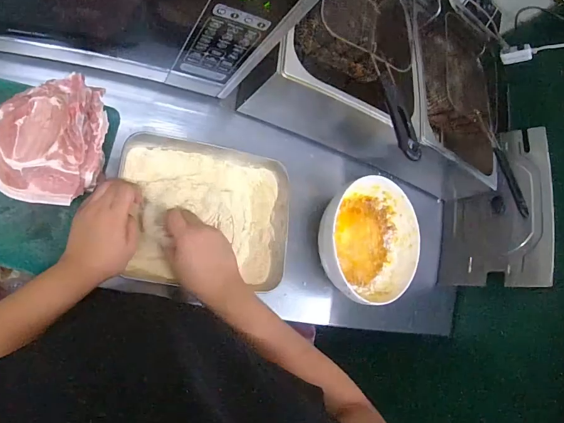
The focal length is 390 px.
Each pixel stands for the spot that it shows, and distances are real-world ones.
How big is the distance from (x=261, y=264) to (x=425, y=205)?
17.09 inches

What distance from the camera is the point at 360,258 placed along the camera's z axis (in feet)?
2.206

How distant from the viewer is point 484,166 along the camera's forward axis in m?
0.753

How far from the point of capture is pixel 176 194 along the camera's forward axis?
52.1 centimetres

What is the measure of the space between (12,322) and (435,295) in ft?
2.559

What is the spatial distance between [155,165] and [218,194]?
9.9 cm

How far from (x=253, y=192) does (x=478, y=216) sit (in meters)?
0.512

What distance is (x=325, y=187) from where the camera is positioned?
0.713 meters

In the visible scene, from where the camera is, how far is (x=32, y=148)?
0.365m

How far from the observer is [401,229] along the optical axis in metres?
0.689

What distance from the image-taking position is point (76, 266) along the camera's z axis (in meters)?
0.373

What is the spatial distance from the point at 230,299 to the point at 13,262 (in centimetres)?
28.7

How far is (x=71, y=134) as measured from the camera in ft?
1.230

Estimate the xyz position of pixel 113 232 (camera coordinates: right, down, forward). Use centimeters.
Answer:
(-18.8, 2.4, 40.3)

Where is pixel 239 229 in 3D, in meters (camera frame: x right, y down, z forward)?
(-0.062, 0.027, 0.566)

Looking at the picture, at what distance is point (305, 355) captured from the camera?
16.34 inches

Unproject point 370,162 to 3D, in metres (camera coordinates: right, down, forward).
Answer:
(0.189, -0.099, 0.785)
